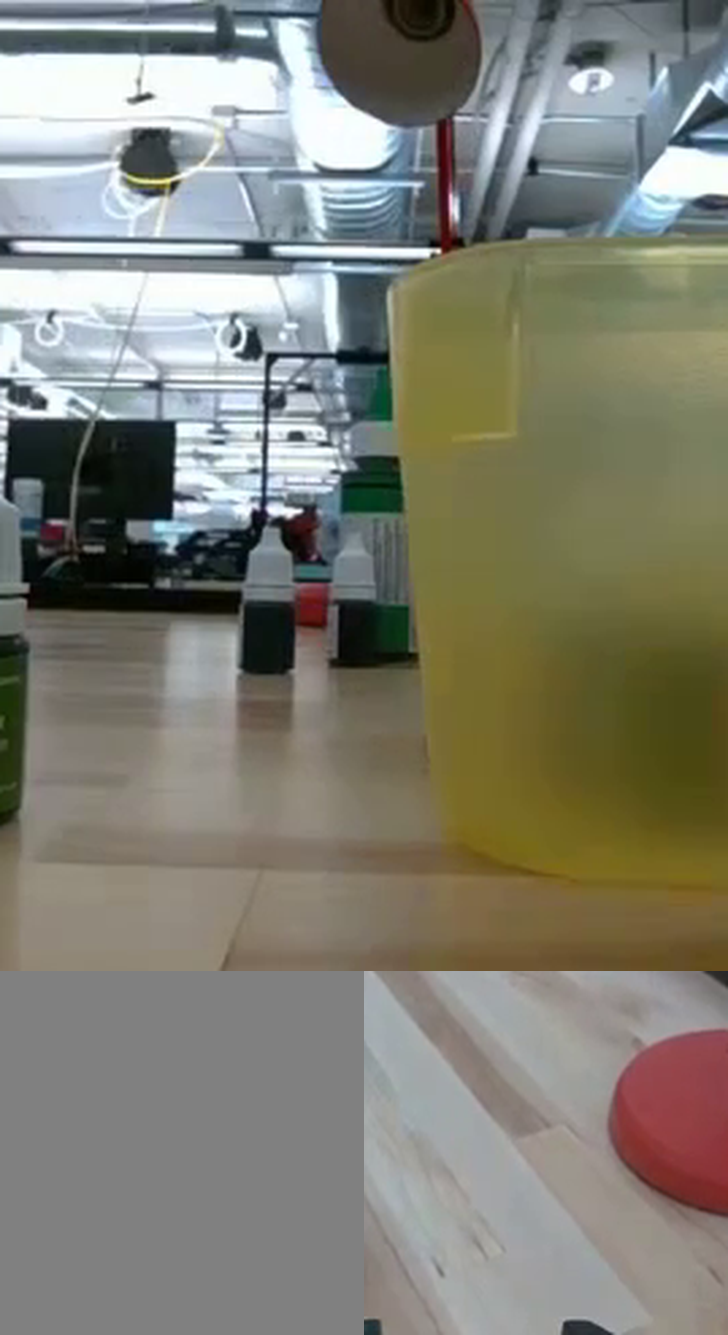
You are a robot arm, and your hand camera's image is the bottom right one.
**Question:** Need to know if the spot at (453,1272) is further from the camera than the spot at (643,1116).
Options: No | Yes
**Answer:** No

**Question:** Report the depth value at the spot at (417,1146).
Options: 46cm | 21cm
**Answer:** 46cm

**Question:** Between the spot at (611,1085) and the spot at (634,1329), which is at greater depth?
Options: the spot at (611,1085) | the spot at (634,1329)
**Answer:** the spot at (611,1085)

